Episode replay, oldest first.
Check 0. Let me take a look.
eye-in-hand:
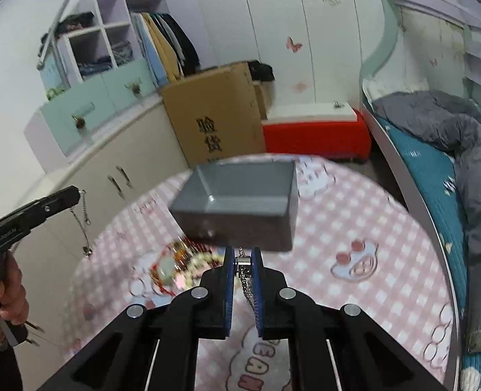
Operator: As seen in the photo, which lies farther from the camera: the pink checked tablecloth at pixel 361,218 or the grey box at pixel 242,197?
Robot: grey box
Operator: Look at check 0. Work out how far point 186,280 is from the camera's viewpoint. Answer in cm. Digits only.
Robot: 23.1
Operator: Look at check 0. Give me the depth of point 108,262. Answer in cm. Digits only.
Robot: 28.8
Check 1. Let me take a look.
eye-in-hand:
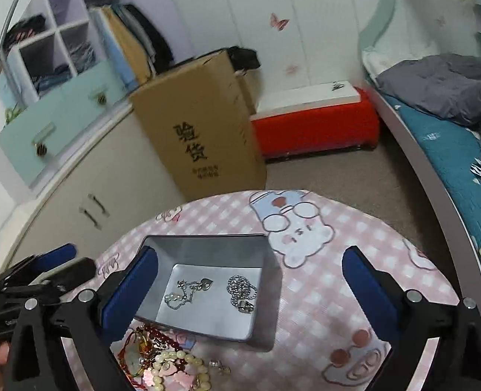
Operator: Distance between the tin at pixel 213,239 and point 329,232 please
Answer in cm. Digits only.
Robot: 13.0
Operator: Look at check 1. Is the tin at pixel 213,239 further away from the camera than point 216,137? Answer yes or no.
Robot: No
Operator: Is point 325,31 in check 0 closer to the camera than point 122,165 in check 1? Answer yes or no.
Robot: No
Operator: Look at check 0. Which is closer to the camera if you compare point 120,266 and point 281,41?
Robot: point 120,266
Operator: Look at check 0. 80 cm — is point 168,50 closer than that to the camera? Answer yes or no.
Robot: No
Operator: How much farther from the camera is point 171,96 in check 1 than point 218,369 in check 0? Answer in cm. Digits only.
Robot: 75.0
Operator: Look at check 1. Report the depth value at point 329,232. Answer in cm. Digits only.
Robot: 24.4
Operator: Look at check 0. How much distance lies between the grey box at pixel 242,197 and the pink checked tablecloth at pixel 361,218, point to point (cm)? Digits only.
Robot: 17.9
